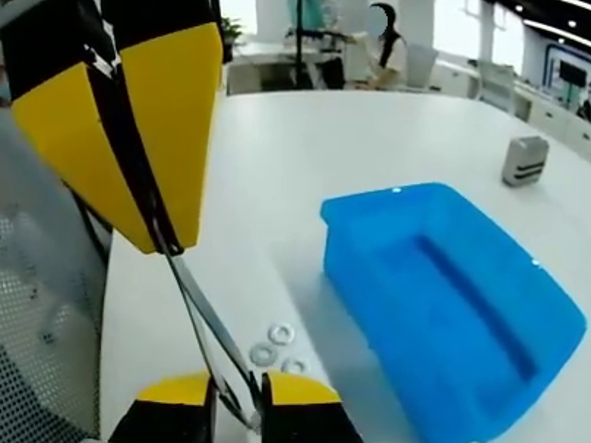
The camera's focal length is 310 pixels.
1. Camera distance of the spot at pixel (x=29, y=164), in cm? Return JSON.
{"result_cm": 17.0}
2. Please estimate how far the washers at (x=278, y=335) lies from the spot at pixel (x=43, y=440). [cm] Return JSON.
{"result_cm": 15.1}
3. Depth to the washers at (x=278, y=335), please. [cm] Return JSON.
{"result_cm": 17.5}
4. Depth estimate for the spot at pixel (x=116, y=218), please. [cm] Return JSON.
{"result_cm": 5.7}
